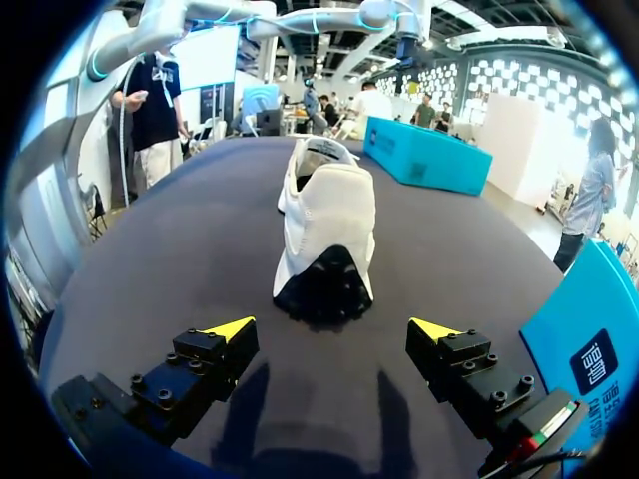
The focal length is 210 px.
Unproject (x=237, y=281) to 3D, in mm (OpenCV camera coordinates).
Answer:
(-97, 37, 195)

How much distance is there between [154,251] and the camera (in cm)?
20.6

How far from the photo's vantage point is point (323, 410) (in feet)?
0.37

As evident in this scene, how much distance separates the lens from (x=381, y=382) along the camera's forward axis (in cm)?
13.2

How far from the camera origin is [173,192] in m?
0.35

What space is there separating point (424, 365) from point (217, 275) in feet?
0.67

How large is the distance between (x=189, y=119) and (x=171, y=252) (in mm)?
4476

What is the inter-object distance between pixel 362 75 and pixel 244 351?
783.9 centimetres

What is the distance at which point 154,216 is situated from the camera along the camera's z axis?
0.893 feet

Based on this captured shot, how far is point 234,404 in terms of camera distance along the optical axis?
0.342ft

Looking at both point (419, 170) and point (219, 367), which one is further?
point (419, 170)

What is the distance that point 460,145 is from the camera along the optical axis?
420 mm

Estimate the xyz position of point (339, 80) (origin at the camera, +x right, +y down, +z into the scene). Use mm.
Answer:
(218, -5474, 5394)

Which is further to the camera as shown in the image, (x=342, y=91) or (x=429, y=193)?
(x=342, y=91)

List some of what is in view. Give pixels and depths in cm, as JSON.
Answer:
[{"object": "shoe", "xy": [326, 228], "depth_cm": 12.7}]

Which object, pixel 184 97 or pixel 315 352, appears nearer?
pixel 315 352

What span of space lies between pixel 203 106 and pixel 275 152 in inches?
181.04

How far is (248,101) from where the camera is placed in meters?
2.15
